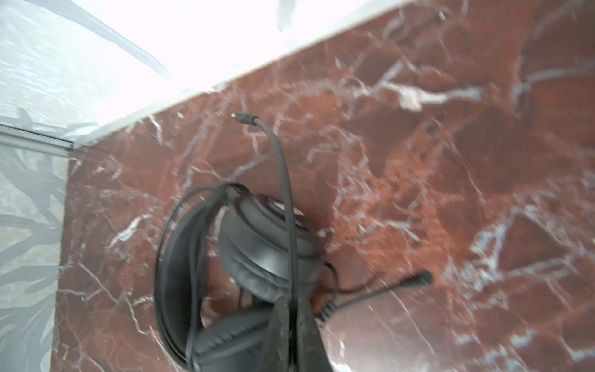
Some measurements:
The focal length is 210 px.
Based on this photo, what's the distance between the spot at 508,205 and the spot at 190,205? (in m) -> Around 0.353 meters.
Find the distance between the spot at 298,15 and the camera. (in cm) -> I'd say 26.9 centimeters.
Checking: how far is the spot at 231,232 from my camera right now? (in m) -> Roughly 0.165 meters from the viewpoint.
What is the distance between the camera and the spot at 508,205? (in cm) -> The depth is 17.1 centimeters.
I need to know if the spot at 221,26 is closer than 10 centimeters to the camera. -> No.
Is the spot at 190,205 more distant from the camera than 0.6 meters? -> No.
